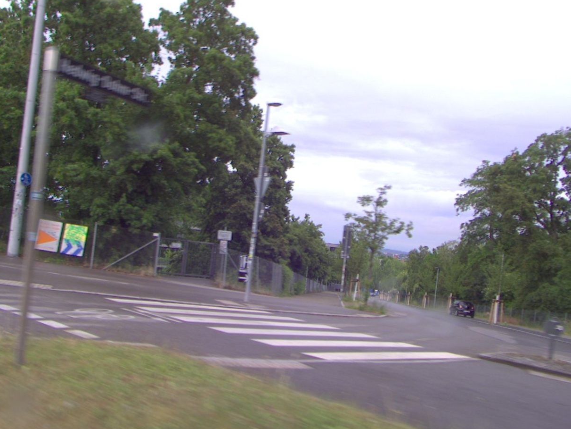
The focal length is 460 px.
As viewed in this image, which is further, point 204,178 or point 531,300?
point 531,300

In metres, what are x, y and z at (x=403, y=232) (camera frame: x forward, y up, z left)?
(21.97, -0.85, -5.54)

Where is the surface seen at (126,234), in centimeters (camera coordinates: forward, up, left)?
(1776, -77, 608)

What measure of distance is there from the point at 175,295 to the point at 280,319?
10.3ft

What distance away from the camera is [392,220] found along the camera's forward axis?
21.7 metres

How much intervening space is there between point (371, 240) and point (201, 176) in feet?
27.2

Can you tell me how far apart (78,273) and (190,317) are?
6.25 metres

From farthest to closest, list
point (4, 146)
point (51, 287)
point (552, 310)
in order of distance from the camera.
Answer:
point (552, 310)
point (4, 146)
point (51, 287)

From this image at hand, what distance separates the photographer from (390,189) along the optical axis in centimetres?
2177

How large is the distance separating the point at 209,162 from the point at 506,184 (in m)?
29.9

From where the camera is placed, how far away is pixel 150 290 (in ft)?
43.2

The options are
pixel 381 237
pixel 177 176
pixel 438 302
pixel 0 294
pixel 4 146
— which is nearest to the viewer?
pixel 0 294

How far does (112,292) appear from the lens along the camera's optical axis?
11.5m

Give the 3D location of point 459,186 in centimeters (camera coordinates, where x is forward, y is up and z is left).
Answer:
(6067, 341, -2252)

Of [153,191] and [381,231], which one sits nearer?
[153,191]

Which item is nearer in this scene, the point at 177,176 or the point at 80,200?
the point at 80,200

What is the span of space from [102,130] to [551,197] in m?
37.4

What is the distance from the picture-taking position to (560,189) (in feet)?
134

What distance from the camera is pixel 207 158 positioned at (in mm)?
20550

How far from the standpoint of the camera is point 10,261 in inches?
574

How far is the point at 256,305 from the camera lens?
13876 mm

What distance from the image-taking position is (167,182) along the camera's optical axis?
1765 cm

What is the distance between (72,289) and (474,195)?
53.2 meters
